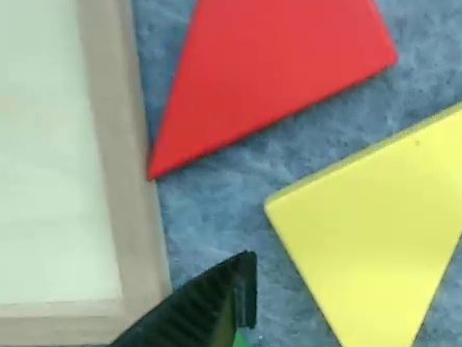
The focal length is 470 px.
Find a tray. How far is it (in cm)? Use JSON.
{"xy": [110, 85], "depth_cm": 11.2}
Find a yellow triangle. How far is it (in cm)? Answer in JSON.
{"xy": [399, 230], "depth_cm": 11.5}
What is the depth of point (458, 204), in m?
0.113
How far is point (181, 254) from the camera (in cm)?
13.2
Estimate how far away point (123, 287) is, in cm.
12.6
